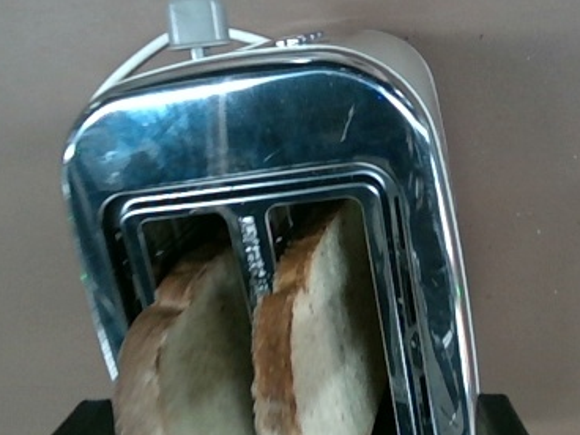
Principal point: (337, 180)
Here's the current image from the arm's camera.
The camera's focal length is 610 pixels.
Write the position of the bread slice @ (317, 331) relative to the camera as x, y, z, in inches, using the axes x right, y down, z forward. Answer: (-0.3, 2.2, 8.7)
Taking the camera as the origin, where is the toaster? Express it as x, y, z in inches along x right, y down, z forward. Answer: (-1.5, -0.6, 8.7)
